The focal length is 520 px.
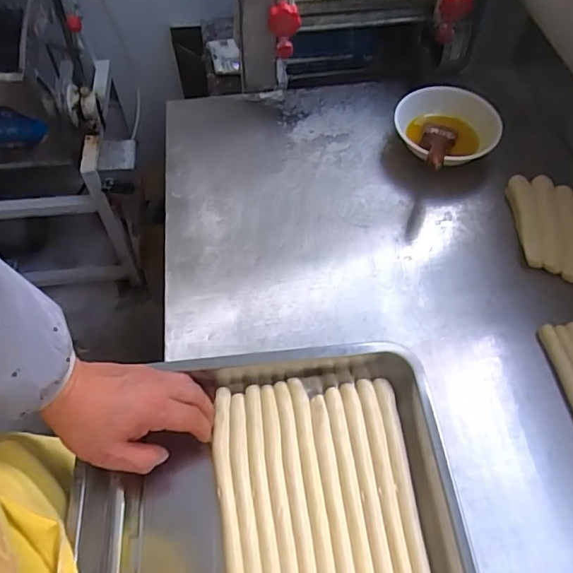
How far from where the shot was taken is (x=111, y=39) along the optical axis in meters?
1.46

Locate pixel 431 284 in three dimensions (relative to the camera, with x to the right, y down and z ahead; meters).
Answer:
(0.180, -0.005, 0.649)

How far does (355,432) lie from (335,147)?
0.43 m

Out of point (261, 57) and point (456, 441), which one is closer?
point (456, 441)

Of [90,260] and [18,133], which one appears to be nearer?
[18,133]

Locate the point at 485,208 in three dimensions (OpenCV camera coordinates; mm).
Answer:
(275, -109, 710)

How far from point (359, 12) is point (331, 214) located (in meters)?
0.33

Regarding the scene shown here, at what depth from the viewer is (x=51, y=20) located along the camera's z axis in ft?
3.34

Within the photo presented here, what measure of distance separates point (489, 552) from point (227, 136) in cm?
62.0

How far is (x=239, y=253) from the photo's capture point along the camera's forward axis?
0.66 meters

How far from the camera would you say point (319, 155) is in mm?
765

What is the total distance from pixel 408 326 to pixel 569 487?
21.8 cm

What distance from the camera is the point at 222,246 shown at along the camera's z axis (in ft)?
2.21

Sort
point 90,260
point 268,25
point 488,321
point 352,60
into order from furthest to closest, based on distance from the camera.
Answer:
point 90,260
point 352,60
point 268,25
point 488,321

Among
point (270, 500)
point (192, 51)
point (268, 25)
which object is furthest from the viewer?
point (192, 51)

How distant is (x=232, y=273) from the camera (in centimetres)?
64.9

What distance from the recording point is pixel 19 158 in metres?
1.07

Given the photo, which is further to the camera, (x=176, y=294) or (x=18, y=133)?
(x=18, y=133)

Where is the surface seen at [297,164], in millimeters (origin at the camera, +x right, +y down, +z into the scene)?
(16, -184, 761)

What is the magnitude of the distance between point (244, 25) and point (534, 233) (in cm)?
49.5

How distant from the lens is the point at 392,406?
1.792 feet

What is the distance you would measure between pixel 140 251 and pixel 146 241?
40 mm

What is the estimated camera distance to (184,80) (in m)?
1.43
